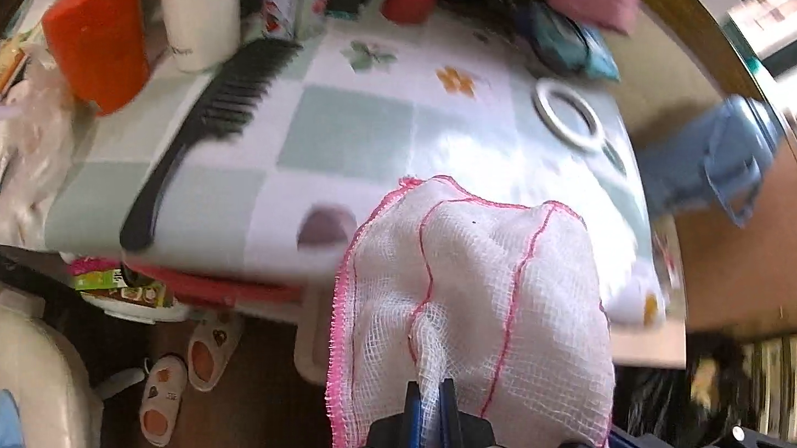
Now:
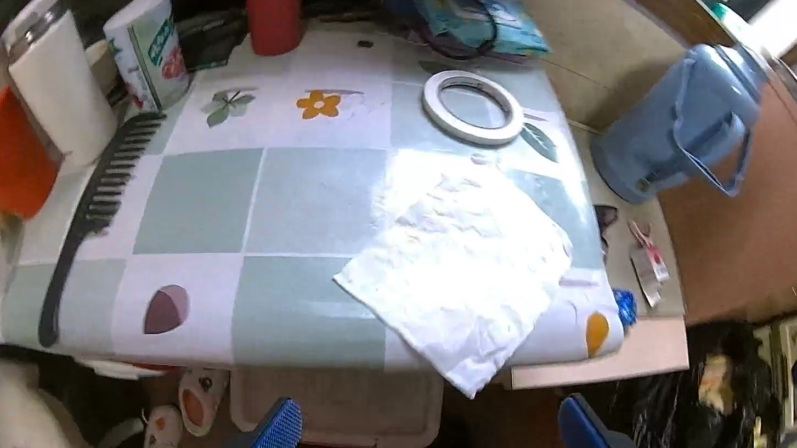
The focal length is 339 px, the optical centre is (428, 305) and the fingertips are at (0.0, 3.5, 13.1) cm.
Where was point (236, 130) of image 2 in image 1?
[384, 81]
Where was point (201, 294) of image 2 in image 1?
[362, 216]
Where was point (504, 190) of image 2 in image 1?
[594, 189]
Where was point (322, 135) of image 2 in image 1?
[463, 108]
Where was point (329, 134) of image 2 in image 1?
[469, 109]
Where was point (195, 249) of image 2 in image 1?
[354, 175]
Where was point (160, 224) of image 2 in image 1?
[310, 145]
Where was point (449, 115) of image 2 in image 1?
[556, 118]
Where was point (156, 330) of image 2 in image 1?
[311, 243]
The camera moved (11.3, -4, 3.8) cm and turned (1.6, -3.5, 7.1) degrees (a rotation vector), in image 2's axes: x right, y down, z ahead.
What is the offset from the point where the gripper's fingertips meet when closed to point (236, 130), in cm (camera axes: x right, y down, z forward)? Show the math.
Match in image 1: (384, 81)
Lens distortion: too large to triangulate
Estimated depth ~ 22.2 cm
Right of the camera ~ -16.2 cm
Down from the camera ~ -14.7 cm
Offset = (right, down, depth) - fingertips = (-16.2, -14.7, 22.2) - (0.0, 3.5, 13.1) = (-16.2, -18.2, 9.1) cm
Would closing now pinch that exact spot? no
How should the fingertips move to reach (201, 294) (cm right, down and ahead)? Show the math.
Match in image 1: (362, 216)
Lens distortion: too large to triangulate
Estimated depth ~ 18.3 cm
Right of the camera ~ -14.7 cm
Down from the camera ~ -0.7 cm
Offset = (right, down, depth) - fingertips = (-14.7, -0.7, 18.3) - (0.0, 3.5, 13.1) = (-14.7, -4.2, 5.2) cm
Would closing now pinch that exact spot? no
